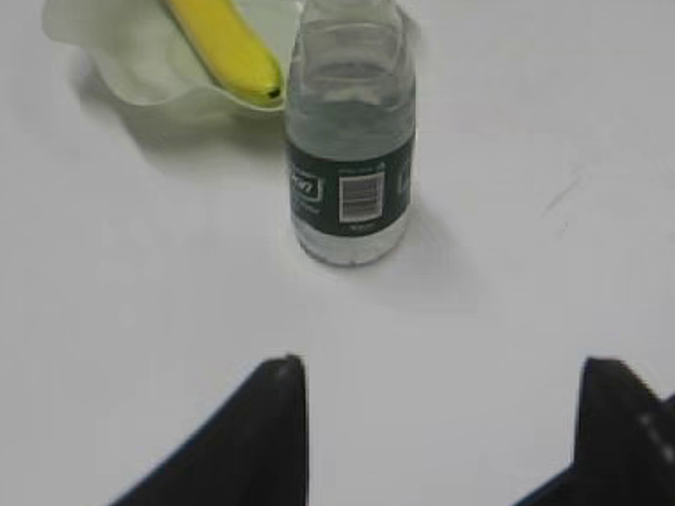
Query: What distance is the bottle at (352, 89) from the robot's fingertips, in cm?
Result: 25.7 cm.
